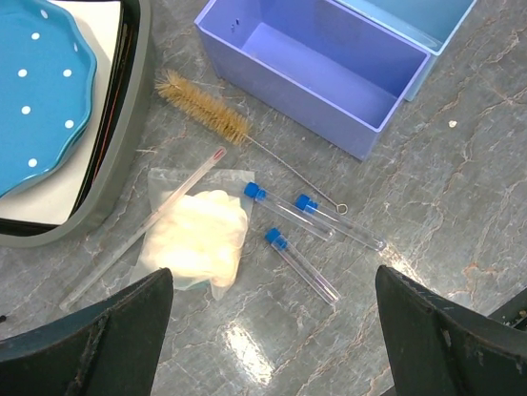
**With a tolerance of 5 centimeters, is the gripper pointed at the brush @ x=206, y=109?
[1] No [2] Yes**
[1]

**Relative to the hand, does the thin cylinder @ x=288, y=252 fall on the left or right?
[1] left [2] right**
[2]

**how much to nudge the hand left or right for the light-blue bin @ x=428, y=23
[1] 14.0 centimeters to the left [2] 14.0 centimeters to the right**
[2]

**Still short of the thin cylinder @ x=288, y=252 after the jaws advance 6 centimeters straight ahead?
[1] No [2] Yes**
[2]

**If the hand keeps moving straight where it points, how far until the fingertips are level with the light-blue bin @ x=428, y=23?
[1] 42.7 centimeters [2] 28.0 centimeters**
[2]

